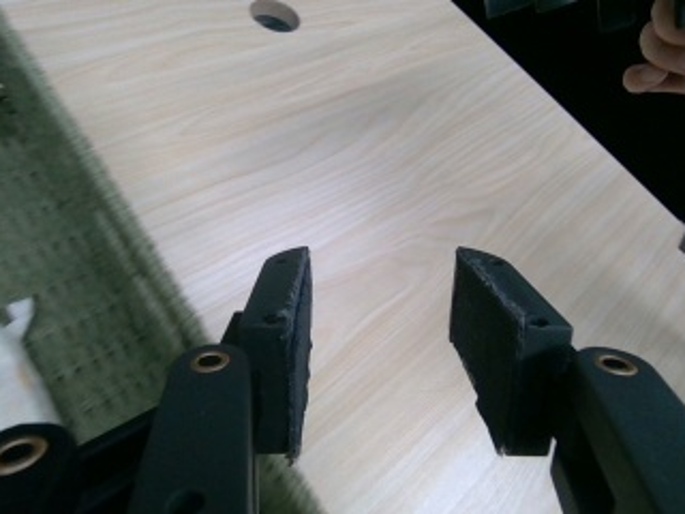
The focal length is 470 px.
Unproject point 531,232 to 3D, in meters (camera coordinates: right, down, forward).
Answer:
(0.170, -0.022, 0.415)

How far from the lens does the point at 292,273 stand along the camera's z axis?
9.4 centimetres

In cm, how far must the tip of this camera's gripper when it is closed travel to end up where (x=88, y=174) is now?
13.0

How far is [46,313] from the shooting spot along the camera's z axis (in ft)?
0.825

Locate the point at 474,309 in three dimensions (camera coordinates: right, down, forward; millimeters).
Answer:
(26, 10, 91)

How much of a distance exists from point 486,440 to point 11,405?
26.7cm

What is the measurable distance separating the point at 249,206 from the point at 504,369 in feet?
0.910

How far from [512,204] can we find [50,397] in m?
0.378

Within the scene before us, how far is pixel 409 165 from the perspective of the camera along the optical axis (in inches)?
16.03

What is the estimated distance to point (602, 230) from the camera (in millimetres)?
448

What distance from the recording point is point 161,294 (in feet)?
0.546

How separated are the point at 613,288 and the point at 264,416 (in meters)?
0.422

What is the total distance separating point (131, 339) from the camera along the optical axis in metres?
0.259

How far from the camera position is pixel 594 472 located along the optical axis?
65 mm

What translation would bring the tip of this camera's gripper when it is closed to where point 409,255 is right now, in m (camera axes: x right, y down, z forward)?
(0.042, -0.008, 0.244)

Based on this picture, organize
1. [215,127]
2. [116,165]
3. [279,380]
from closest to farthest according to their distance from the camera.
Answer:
[279,380] → [116,165] → [215,127]

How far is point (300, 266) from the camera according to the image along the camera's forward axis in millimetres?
98

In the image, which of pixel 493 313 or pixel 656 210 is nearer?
pixel 493 313

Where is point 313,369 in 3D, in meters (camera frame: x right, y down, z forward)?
(-0.018, 0.070, 0.290)

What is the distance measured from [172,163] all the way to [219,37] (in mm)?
150

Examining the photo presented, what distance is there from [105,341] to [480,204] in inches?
12.26

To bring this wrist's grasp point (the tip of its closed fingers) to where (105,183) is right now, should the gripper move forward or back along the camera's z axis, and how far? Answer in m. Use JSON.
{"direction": "forward", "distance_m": 0.061}

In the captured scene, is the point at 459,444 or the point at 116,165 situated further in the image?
the point at 116,165

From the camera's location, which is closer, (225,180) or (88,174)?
(88,174)

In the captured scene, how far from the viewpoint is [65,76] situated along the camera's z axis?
0.339 meters

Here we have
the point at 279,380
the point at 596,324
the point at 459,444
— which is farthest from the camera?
the point at 596,324

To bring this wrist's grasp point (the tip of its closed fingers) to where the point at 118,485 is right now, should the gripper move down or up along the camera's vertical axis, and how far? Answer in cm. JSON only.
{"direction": "down", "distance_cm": 2.2}
